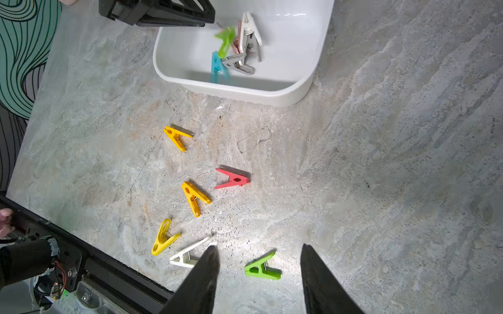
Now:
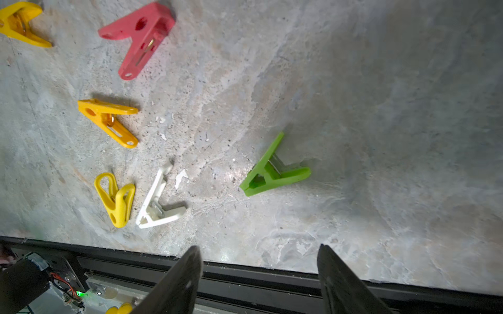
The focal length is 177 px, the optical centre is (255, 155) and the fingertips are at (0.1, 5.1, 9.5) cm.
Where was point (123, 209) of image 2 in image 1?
[166, 245]
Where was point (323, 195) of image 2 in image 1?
[282, 292]
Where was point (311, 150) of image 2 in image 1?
[283, 266]
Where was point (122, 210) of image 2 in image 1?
[165, 245]
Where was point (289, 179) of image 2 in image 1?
[269, 276]
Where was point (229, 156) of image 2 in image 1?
[244, 248]
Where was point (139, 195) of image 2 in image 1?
[178, 241]
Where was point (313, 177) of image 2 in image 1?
[280, 280]
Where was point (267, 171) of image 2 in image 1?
[261, 267]
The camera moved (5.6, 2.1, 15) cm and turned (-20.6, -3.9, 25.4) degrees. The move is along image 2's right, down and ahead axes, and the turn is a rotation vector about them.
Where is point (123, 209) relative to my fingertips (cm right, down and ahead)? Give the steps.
In image 1: (166, 245)
Lens distortion: small
Without the rotation = (166, 245) rotated by (20.6, 3.9, -25.4) degrees = (218, 197)
Disparity in x = 218 − 123 = 95 px
Pixels from centre = 218 − 255 = -37 px
Depth = (focal length × move right − pixels from centre × move ahead) ÷ disparity = (177 × 5.6 − (-37) × 15) ÷ 95 = (991.2 − (-555)) ÷ 95 = 1546.2 ÷ 95 = 16.3 cm
Right of the camera ≈ -12.2 cm
Down from the camera ≈ 4.7 cm
From the fingertips = (right, down, depth) − fingertips = (-12.2, 4.7, 16.3) − (0.1, 5.1, 9.5) = (-12.3, -0.4, 6.8) cm
Would closing now pinch that exact spot? no
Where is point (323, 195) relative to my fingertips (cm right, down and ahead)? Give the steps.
In image 1: (282, 292)
Lens distortion: small
Without the rotation = (282, 292) rotated by (20.6, 3.9, -25.4) degrees = (325, 191)
Disparity in y = 191 − 195 = -4 px, too small to triangulate
Estimated depth ≈ 11.6 cm
Right of the camera = (x − centre x) × depth ÷ focal length = (323 − 255) × 11.6 ÷ 177 = 4.5 cm
Down from the camera = (y − centre y) × depth ÷ focal length = (195 − 155) × 11.6 ÷ 177 = 2.6 cm
From the fingertips = (right, down, depth) − fingertips = (4.5, 2.6, 11.6) − (0.1, 5.1, 9.5) = (4.4, -2.5, 2.1) cm
Would closing now pinch that exact spot? no
